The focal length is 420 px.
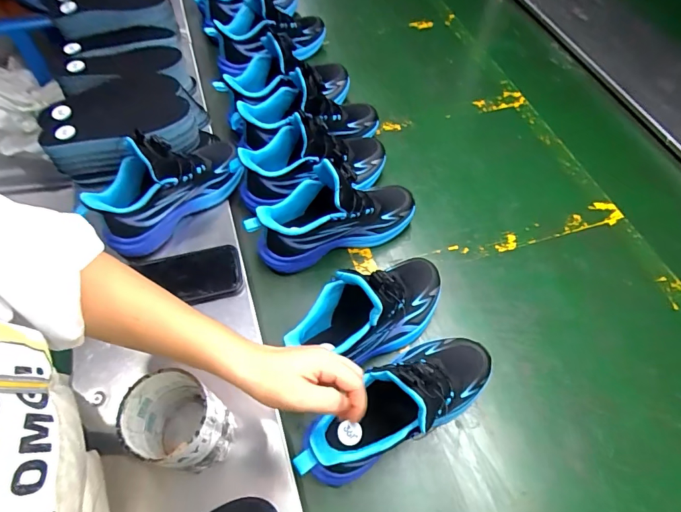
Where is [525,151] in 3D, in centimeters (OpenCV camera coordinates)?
(33.7, -18.9, 75.9)

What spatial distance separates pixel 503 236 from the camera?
2.164 ft

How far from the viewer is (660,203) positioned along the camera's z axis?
72.8 centimetres

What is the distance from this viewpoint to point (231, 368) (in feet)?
1.12

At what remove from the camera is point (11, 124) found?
1.04 m

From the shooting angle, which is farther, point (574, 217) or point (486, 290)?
point (574, 217)

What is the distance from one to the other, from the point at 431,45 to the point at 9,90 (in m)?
1.09

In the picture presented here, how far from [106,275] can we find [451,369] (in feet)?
1.23

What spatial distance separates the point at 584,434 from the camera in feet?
1.67

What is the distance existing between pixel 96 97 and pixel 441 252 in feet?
2.08

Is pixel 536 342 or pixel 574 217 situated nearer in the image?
pixel 536 342

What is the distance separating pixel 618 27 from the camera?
0.90 meters

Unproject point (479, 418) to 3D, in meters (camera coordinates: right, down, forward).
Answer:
(0.172, 0.201, 0.516)

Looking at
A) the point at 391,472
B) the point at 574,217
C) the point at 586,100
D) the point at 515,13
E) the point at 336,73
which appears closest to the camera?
the point at 391,472

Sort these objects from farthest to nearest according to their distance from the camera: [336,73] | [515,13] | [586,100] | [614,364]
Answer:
[515,13]
[586,100]
[336,73]
[614,364]

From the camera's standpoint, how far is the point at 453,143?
764mm

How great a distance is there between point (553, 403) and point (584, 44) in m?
0.82

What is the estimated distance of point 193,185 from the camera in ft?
2.00

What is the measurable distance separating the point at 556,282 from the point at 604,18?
2.256 ft

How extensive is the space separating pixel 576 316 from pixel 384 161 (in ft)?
1.22

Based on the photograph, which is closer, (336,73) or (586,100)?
(336,73)

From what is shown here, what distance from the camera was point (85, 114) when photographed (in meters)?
0.72

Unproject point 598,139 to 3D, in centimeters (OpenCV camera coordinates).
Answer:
(52.5, -23.7, 84.8)
